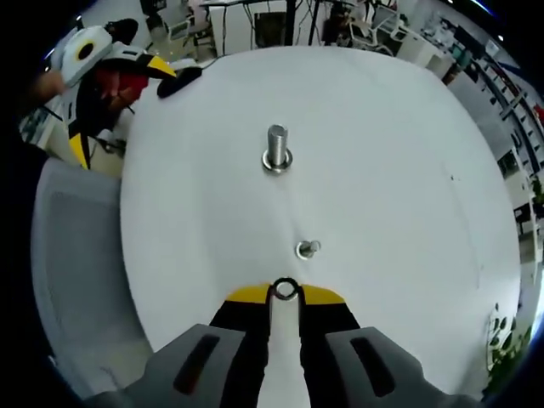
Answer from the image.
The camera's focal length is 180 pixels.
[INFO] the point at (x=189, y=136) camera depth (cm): 23.7
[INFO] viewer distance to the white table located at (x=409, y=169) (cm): 23.0
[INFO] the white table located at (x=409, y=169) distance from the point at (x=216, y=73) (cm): 41.7
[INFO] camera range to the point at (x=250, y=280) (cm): 18.2
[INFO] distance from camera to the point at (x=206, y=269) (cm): 18.3
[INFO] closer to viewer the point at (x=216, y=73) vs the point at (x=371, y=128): point at (x=371, y=128)
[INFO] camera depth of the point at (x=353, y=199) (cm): 21.2
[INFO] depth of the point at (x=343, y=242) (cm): 19.5
